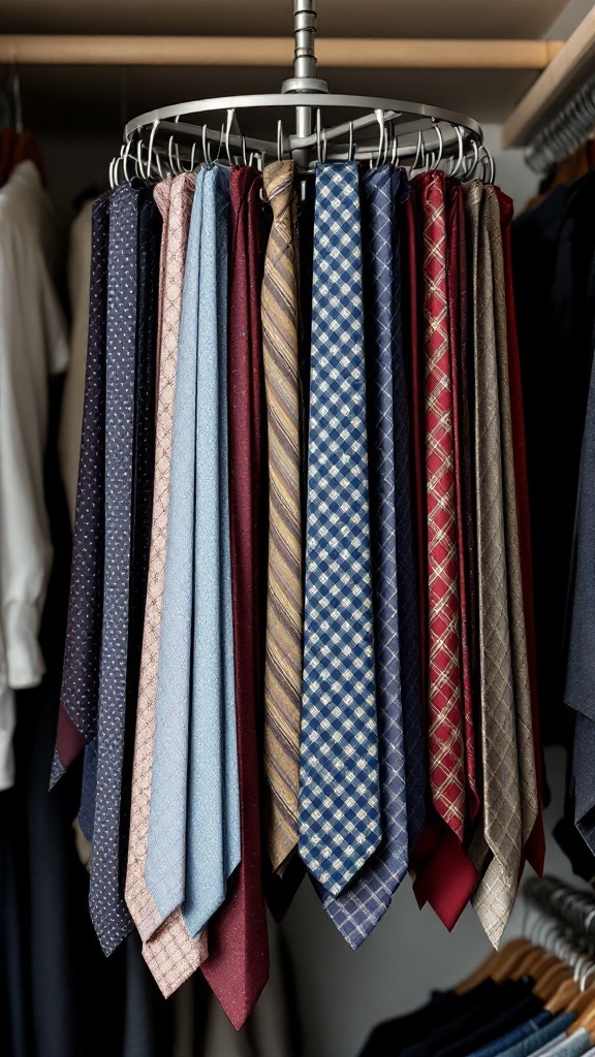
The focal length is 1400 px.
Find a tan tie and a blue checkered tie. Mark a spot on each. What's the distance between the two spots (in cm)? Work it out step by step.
Tan tie: pixel (145, 916), depth ~ 129.7 cm
Blue checkered tie: pixel (382, 514), depth ~ 130.6 cm
Offset across the image ~ 43.3 cm
Depth offset = 130.6 - 129.7 = 0.9 cm
Total distance = sqrt(offset across the image**2 + depth offset**2) = sqrt(43.3**2 + 0.9**2) = 43.3 cm
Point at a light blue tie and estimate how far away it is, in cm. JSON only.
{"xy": [214, 588], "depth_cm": 127.3}
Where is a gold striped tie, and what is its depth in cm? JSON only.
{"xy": [284, 511], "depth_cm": 129.5}
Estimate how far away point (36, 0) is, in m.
1.668
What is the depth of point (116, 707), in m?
1.330
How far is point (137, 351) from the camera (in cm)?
134.3
